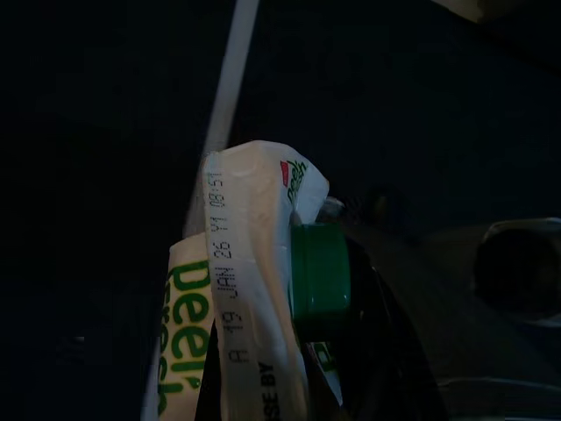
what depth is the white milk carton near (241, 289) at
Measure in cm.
6.7 cm
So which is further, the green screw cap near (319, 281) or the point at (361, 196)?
The point at (361, 196)
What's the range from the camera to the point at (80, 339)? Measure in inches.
21.8 in
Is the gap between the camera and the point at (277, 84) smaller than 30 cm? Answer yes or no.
No
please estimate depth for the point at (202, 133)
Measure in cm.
57.6 cm
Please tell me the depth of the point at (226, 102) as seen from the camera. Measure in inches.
22.9 in
